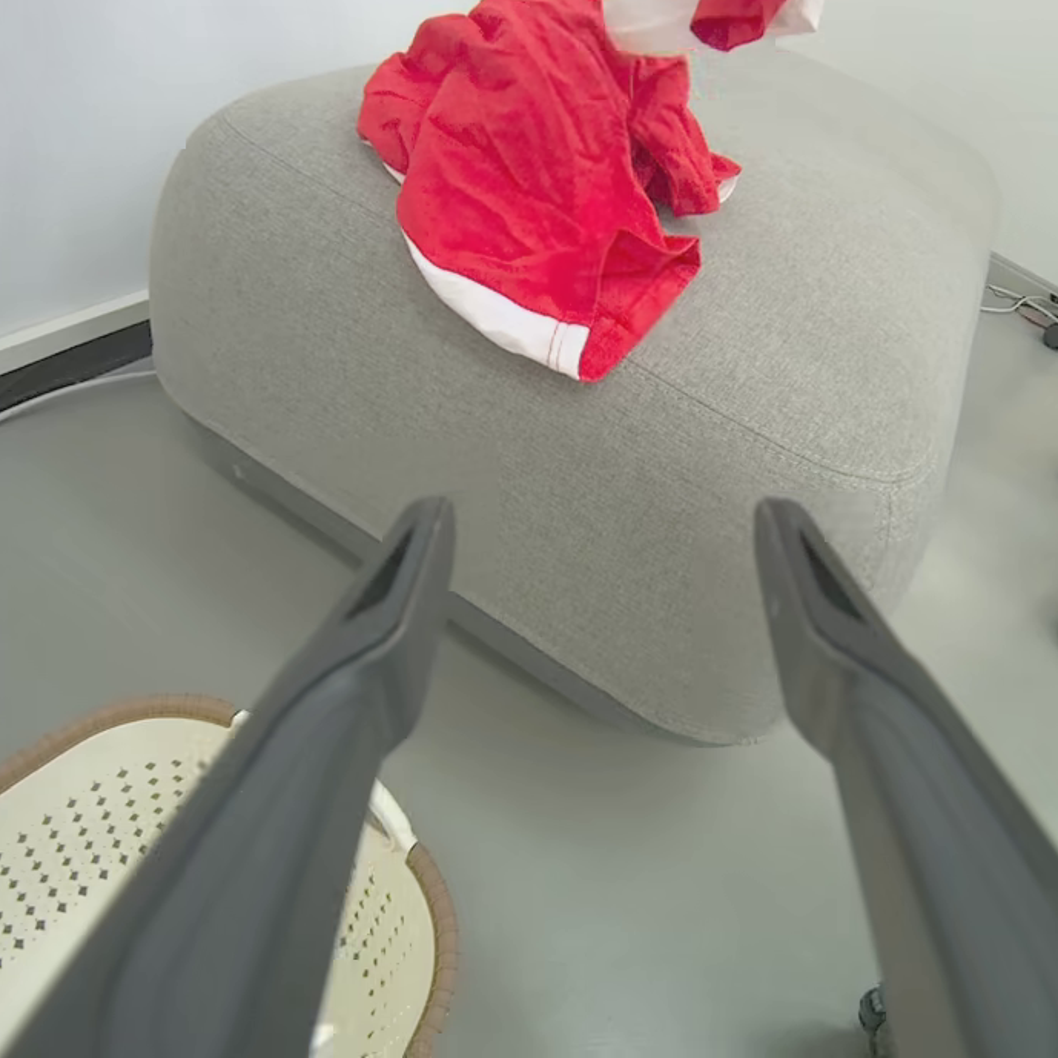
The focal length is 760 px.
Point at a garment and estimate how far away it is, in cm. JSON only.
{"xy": [527, 126], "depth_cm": 38.2}
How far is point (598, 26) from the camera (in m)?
0.415
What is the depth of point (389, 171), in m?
0.426
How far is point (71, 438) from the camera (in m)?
0.576
